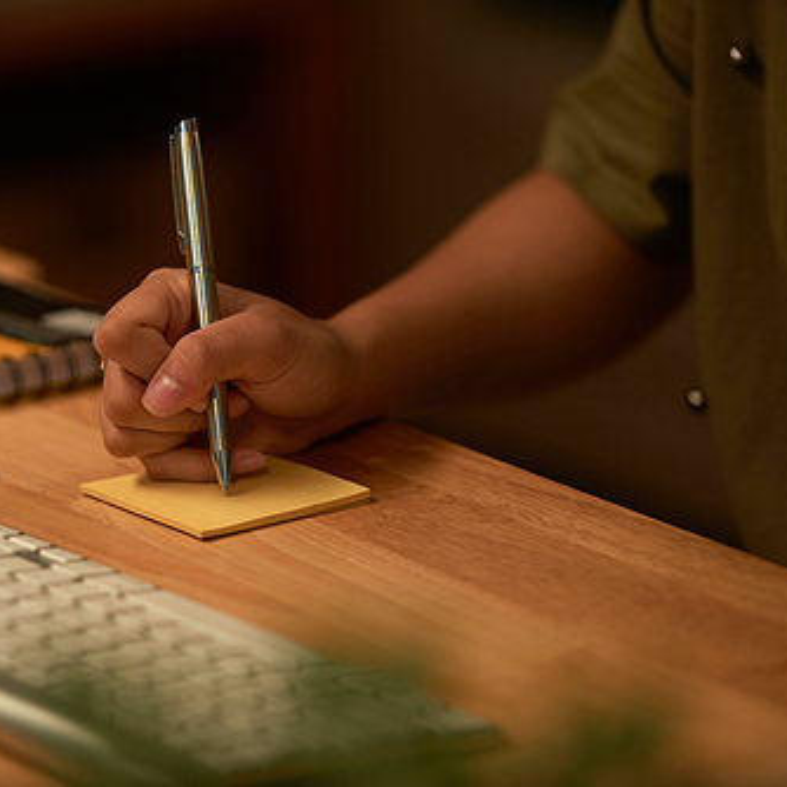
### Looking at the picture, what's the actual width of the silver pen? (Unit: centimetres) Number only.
1

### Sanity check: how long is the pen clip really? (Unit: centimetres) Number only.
4

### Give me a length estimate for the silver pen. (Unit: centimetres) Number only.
14

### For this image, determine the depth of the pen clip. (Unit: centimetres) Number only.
76

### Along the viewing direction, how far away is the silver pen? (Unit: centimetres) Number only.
76

